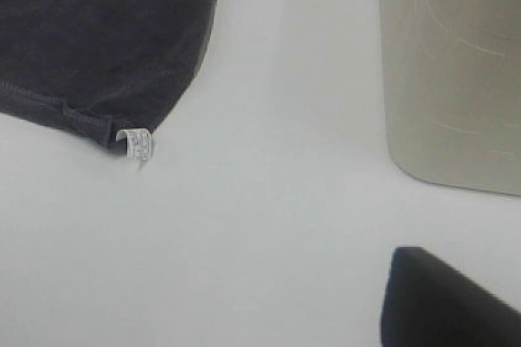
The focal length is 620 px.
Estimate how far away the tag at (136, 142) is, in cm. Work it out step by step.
Physical size ~ 2.8 cm
Edge pixels: (120, 129), (150, 154)
Size in the image = sqrt((150 - 120)**2 + (154 - 129)**2) = 39 px
Depth = focal length * physical size / size in the image = 620 * 2.8 / 39 = 44.5 cm
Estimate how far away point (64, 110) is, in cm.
44.9
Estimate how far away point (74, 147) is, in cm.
44.5
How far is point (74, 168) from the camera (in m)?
0.433
